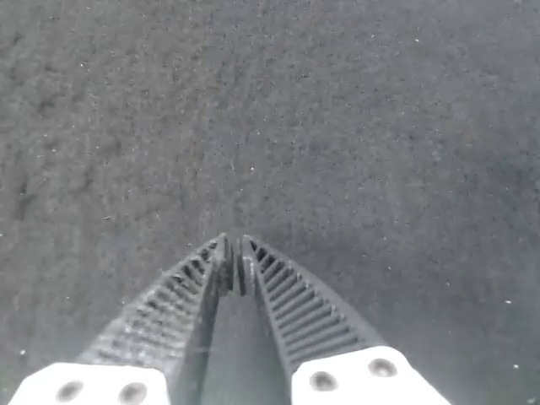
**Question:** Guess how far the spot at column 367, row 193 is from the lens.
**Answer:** About 157 millimeters.

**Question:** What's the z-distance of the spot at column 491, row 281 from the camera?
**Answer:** I'd say 147 millimeters.

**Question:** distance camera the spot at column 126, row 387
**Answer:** I'd say 74 millimeters.

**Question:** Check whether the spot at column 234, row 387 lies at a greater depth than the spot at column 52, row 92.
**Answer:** Nope

